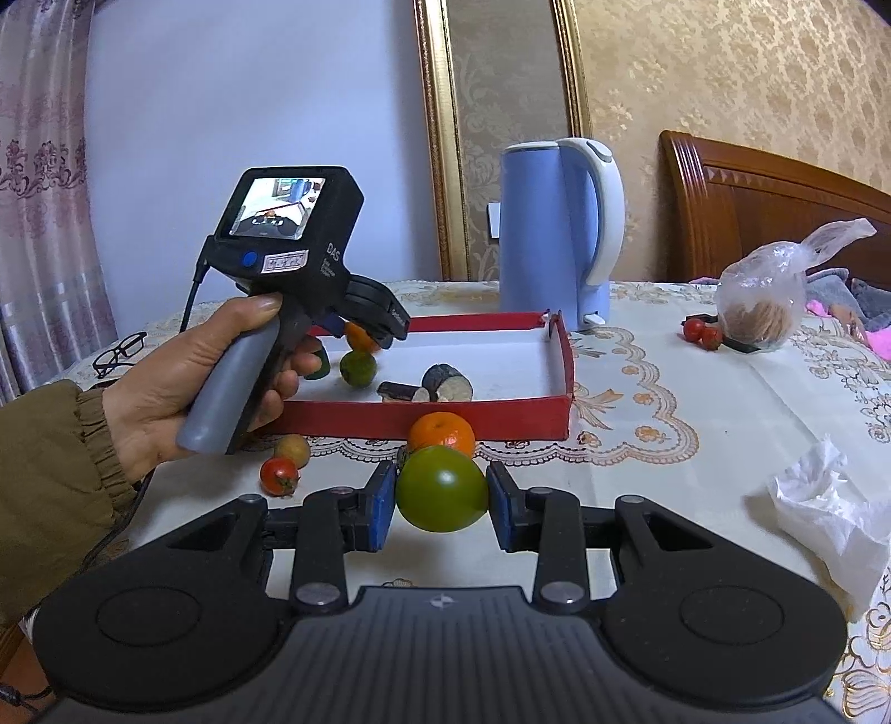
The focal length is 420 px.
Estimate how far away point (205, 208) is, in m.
1.050
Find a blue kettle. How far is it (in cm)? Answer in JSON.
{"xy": [561, 222], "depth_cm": 44.1}
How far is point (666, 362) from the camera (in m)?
0.381
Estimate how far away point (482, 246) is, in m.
1.007
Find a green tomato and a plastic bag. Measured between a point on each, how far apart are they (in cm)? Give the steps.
Green tomato: at (440, 486), depth ≈ 12.8 cm
Plastic bag: at (759, 297), depth ≈ 34.2 cm
Offset across the image ≈ 35.7 cm
Depth offset = 34.2 − 12.8 = 21.4 cm
Distance = √(offset across the image² + depth offset²) = √(35.7² + 21.4²) = 41.6 cm
